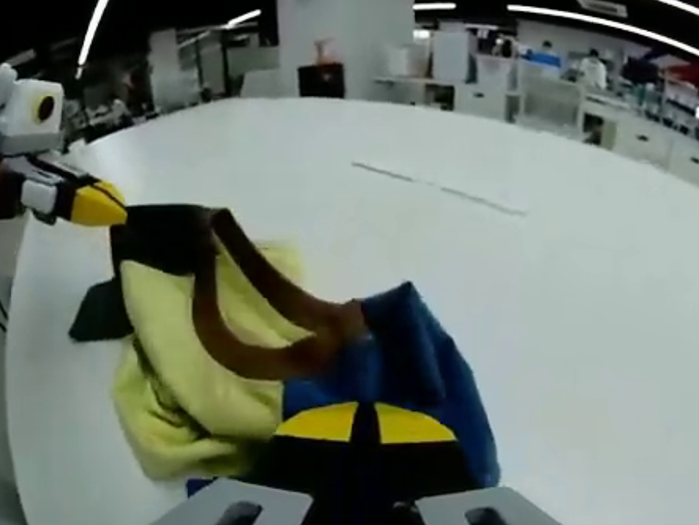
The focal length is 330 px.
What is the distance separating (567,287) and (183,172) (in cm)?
63.9

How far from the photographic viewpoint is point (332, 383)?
0.131m

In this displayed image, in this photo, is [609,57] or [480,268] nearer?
[480,268]

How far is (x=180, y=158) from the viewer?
0.665 metres

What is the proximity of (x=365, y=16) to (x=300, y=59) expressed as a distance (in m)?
0.757

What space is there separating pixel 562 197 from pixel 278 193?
402mm

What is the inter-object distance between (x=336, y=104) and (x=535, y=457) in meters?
1.093

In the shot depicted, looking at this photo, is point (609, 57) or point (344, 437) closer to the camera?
point (344, 437)

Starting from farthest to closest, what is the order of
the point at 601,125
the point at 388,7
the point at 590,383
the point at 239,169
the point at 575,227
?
the point at 388,7 → the point at 601,125 → the point at 239,169 → the point at 575,227 → the point at 590,383

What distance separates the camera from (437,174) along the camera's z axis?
1.554 feet

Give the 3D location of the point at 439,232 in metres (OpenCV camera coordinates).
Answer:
(0.095, -0.031, 0.344)

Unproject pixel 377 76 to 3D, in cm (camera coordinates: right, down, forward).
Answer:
(25.5, -170.7, 273.7)

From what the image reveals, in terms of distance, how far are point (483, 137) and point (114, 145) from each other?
1.241 meters

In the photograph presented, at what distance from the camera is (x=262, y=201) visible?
0.437 metres

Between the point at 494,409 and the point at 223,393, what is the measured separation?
6.14 inches

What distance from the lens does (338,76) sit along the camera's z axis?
2.554 m

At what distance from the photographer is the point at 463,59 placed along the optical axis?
6.589 ft

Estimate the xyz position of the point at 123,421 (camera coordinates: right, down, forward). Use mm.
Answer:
(-155, 111, 174)

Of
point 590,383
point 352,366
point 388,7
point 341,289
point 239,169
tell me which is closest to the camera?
point 352,366

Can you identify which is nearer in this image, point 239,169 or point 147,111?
point 239,169

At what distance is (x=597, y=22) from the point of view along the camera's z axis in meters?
3.164

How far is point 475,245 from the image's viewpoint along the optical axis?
1.053ft

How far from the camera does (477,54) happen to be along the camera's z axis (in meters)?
1.956
